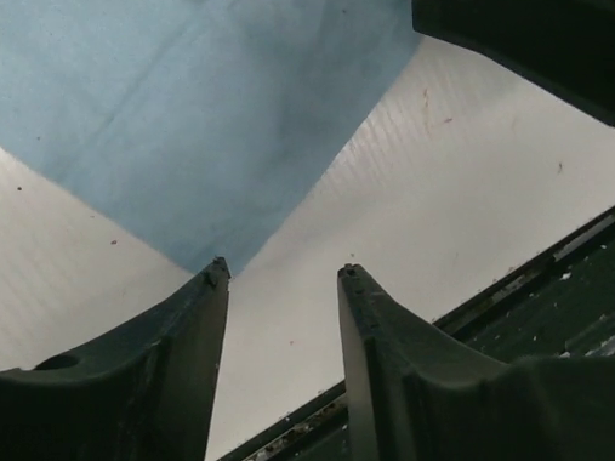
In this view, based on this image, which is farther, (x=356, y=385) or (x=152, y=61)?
(x=152, y=61)

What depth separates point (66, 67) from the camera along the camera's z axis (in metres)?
0.154

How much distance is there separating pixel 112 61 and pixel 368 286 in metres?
0.113

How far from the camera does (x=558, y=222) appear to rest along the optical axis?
23.1 cm

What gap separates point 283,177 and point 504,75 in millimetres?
105

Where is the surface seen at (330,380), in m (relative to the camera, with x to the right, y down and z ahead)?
(0.011, 0.069, 0.222)

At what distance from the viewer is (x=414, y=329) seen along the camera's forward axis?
0.305 ft

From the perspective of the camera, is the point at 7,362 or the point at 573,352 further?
the point at 573,352

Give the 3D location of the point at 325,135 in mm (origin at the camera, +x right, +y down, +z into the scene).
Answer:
(7, -37, 185)

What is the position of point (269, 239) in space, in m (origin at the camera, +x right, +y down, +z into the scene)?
(-0.015, 0.004, 0.192)

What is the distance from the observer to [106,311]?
18.2 centimetres

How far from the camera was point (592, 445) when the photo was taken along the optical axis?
0.101 ft

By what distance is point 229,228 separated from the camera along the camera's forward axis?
186 mm

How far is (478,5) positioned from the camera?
128mm

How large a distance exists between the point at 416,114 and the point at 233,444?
166 mm

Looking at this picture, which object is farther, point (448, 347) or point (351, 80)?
point (351, 80)

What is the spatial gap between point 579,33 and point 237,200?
123 mm

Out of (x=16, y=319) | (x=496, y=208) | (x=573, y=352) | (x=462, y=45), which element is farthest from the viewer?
(x=573, y=352)

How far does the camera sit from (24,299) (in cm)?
17.2

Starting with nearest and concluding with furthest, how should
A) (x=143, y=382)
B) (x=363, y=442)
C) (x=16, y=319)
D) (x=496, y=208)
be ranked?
(x=143, y=382), (x=363, y=442), (x=16, y=319), (x=496, y=208)

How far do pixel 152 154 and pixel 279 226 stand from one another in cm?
5.6

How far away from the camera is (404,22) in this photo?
0.180 metres

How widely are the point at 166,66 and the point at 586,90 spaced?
0.128m
